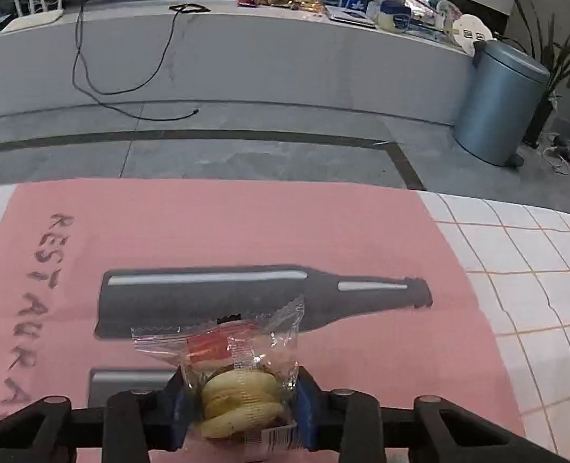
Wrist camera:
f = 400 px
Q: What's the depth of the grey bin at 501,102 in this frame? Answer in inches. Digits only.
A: 43.3
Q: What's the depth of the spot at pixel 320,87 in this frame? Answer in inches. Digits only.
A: 48.0
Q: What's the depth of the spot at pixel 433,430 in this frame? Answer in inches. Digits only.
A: 3.0
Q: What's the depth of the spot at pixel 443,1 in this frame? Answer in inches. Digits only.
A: 47.8
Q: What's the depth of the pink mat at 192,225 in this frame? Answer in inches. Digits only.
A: 8.8
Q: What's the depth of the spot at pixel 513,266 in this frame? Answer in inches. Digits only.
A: 9.4
